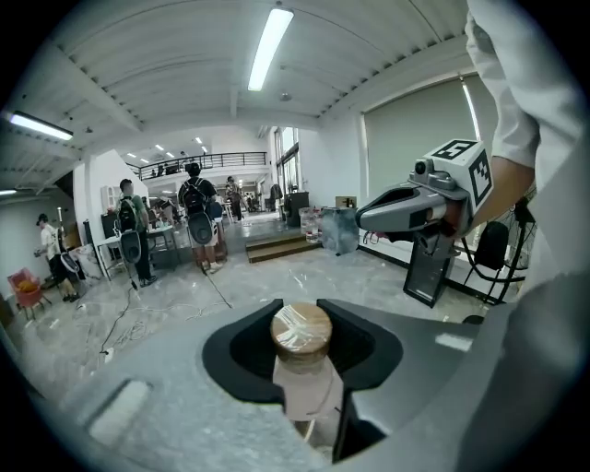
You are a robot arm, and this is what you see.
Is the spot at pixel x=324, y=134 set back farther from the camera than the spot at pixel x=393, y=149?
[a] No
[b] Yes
[b]
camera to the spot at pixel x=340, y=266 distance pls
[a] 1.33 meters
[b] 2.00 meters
[b]
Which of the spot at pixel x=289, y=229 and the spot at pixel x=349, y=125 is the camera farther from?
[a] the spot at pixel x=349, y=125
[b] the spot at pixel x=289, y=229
[b]
